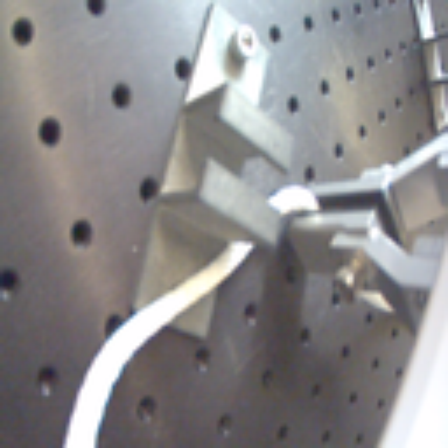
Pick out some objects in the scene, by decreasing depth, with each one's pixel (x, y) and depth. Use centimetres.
- silver screw: [243, 43], 13.0 cm
- gray metal bracket: [204, 204], 9.5 cm

